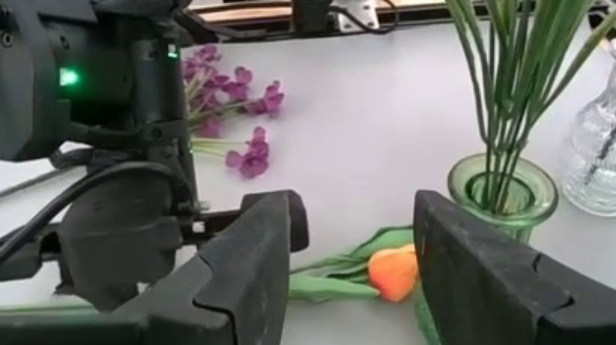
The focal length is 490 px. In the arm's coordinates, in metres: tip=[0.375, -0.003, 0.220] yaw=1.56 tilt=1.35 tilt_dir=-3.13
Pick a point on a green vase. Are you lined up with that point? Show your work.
Green vase: pixel (529, 204)
Where the gripper would land if lowered vertically: below the picture
Gap right in the picture ≈ 0.086 m
Gap up in the picture ≈ 0.091 m
Picture right, in the arm's axes = (cos(yaw), sin(yaw)) = (cos(1.56), sin(1.56)) = (0.011, 1.000)
Picture up, in the arm's axes = (-sin(yaw), cos(yaw)) = (-1.000, 0.011)
Move = gap right × picture right + gap up × picture up = 0.086 × (0.011, 1.000) + 0.091 × (-1.000, 0.011) = (-0.090, 0.087) m
Target = tip + move = (0.375, -0.003) + (-0.090, 0.087) = (0.285, 0.084) m
Length of the move = √((-0.090)² + 0.087²) = 0.125 m
Lined up (within 0.02 m)? 0.125 ≥ 0.02, so no
